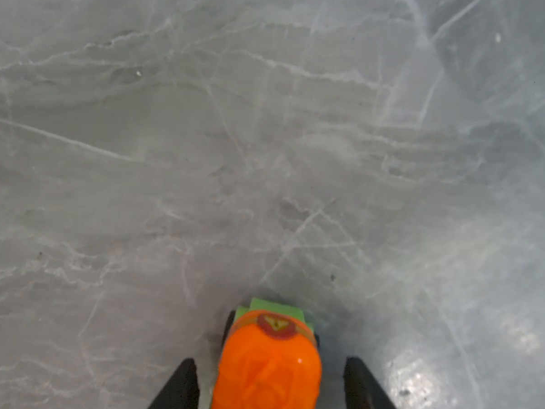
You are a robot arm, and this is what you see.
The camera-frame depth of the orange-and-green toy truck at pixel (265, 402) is 7 cm.
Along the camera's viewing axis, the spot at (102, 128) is 12 cm out.
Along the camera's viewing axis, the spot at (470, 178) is 10 cm out.
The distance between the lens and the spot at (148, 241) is 11 cm.
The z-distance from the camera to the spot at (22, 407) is 12 cm.
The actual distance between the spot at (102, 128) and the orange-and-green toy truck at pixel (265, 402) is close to 11 cm.
